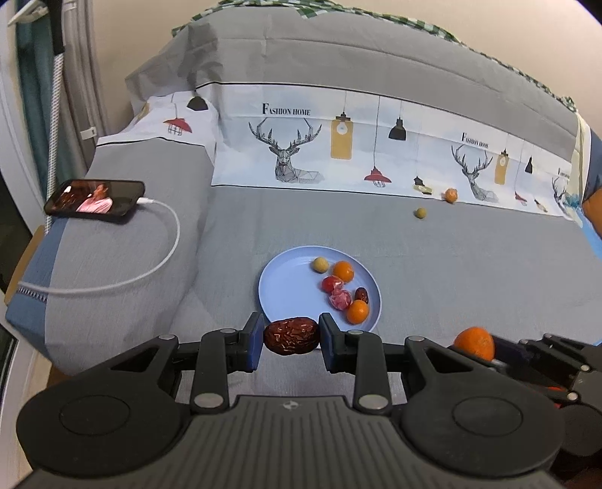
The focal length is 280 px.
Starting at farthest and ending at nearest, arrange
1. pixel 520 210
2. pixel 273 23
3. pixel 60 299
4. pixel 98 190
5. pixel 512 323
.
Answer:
pixel 520 210 → pixel 273 23 → pixel 512 323 → pixel 98 190 → pixel 60 299

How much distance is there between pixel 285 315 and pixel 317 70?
603mm

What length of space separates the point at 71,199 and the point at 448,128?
94.4cm

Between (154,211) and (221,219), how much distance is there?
0.725 feet

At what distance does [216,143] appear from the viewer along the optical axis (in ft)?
2.174

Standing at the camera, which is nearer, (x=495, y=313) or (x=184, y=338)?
(x=184, y=338)

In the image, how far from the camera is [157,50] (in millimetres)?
676

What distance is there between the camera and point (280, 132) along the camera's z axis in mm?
699

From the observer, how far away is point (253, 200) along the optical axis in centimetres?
61.6

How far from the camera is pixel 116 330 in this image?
23.7 cm

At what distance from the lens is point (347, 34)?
562mm

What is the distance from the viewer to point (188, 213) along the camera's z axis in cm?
40.4

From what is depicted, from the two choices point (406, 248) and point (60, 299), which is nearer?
point (60, 299)

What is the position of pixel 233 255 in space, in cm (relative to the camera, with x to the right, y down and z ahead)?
(-11.0, 1.0, 50.2)

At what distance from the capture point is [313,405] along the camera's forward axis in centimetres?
6.0

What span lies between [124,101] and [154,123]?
0.520 m

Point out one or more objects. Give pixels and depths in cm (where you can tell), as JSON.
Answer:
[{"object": "small yellow fruit", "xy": [420, 213], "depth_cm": 62.6}, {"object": "white charging cable", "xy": [178, 231]}, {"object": "wrinkled dark red date", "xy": [291, 336], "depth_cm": 12.8}, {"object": "light blue plate", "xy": [286, 278], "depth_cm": 47.1}, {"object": "phone", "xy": [96, 197], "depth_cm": 31.6}, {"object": "small orange", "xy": [451, 195], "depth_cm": 67.8}]

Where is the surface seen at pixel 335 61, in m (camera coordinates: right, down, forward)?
(0.109, -0.491, 0.603)
